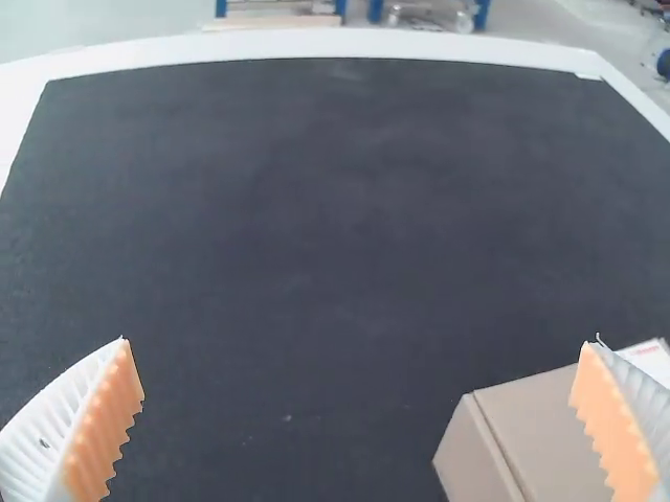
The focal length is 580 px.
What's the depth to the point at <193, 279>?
479 millimeters

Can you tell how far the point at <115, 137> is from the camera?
625 millimeters

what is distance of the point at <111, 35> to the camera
2638 millimeters

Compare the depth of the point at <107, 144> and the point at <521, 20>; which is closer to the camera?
the point at <107, 144>

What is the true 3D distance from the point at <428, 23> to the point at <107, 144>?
2646 millimeters

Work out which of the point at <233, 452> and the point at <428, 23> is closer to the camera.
the point at <233, 452>

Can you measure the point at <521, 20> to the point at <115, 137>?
3288 millimeters

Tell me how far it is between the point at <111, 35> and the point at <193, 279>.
2775 millimeters

